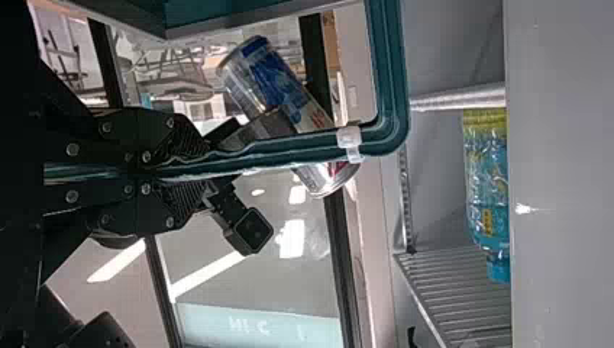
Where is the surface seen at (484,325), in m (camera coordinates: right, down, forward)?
(0.225, 0.195, 0.396)

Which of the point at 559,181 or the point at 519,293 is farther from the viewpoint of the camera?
the point at 519,293

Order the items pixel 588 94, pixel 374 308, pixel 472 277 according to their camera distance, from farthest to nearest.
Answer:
pixel 374 308 > pixel 472 277 > pixel 588 94

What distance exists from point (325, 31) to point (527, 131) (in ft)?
1.753

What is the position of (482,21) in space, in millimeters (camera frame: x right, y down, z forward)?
(306, -264, 542)

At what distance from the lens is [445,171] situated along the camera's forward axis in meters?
0.592

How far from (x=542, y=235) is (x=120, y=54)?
822 millimetres

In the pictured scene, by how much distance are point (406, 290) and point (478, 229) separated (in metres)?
0.341

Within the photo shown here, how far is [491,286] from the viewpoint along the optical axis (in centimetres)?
47.5

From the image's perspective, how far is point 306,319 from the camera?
75.0 cm

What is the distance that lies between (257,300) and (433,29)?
2.281 feet

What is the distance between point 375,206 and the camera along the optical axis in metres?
0.605

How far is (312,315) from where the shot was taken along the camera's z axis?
0.748m

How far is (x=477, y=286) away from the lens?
481mm

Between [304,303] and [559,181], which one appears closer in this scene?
[559,181]

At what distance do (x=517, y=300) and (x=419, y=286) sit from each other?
1.420 ft

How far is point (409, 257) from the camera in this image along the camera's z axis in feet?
1.957

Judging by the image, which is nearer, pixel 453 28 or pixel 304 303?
pixel 453 28

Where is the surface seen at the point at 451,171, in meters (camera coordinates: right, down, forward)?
(0.272, -0.001, 0.592)

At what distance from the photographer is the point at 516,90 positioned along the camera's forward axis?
3.90 inches

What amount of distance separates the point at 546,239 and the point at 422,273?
1.614ft

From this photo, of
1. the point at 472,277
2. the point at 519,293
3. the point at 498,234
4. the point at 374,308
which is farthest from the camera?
the point at 374,308

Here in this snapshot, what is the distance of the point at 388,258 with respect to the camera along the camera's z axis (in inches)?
24.58
